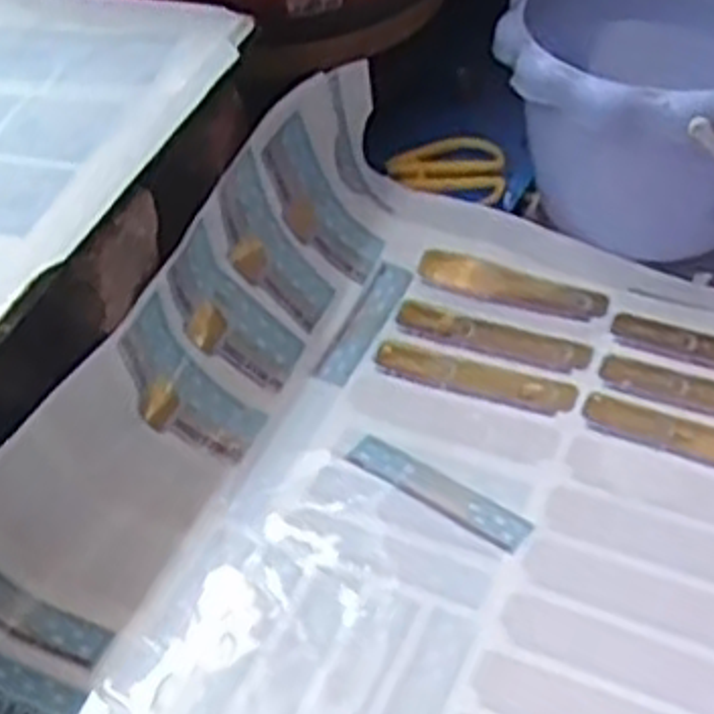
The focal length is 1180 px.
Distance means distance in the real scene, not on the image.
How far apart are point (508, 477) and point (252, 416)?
0.117 metres

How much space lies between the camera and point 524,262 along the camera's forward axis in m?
0.605

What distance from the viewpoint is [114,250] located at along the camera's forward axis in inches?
17.98

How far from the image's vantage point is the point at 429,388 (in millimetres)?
552

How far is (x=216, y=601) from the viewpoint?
0.461 m

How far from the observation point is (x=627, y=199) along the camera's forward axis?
0.576 m

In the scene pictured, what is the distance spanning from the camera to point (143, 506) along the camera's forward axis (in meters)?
0.490

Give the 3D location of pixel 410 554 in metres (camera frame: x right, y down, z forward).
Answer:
(0.021, 0.079, 0.484)

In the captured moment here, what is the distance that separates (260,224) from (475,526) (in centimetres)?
17.3

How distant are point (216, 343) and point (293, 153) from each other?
0.331 feet

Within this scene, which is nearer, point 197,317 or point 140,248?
point 140,248

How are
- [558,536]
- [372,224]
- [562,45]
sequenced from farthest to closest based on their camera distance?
[562,45] > [372,224] > [558,536]

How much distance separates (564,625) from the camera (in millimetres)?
457

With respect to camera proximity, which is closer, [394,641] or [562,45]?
[394,641]

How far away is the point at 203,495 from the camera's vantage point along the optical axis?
50.3 cm

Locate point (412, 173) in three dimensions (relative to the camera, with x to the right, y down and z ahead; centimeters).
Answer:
(3.0, -10.0, 64.6)

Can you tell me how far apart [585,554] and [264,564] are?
0.127 metres

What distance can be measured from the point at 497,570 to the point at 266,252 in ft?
0.607

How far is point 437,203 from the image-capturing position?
0.626 m

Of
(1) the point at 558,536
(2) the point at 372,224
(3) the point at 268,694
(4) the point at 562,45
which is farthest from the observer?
(4) the point at 562,45

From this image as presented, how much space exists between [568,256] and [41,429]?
0.284m

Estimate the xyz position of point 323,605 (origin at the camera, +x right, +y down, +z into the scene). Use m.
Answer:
(-0.013, 0.097, 0.468)

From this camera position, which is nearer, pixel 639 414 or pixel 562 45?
pixel 639 414
